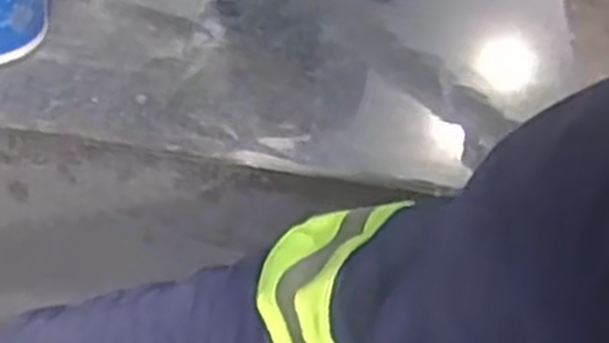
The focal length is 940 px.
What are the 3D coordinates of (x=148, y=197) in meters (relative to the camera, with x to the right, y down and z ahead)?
(-0.109, 0.018, 0.649)

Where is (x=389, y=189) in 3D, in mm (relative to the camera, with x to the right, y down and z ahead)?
(54, 11, 619)

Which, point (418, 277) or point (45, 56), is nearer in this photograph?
point (418, 277)

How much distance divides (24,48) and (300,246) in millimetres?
335

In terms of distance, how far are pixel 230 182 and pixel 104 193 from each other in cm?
9.4

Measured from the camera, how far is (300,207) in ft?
2.098

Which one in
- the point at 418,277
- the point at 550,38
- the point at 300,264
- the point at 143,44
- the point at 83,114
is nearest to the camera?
the point at 418,277

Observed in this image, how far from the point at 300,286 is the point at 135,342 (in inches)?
3.23

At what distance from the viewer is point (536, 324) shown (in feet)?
0.979

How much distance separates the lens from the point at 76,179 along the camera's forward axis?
644mm

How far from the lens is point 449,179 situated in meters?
0.620

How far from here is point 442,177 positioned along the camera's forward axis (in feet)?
2.031

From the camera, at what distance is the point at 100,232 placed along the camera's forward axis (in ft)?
2.248

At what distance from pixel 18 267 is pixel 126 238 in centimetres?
10.4

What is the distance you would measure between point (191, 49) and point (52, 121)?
127mm

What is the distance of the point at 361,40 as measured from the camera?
724 millimetres

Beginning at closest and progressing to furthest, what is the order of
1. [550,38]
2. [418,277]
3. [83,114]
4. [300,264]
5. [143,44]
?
[418,277] → [300,264] → [83,114] → [143,44] → [550,38]

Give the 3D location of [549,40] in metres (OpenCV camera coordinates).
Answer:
(0.199, -0.108, 0.787)

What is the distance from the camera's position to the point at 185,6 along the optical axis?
0.734 m

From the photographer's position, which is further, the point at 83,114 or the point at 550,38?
the point at 550,38

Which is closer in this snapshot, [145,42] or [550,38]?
[145,42]

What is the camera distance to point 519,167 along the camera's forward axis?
32.1 centimetres

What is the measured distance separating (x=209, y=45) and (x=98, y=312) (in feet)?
1.063
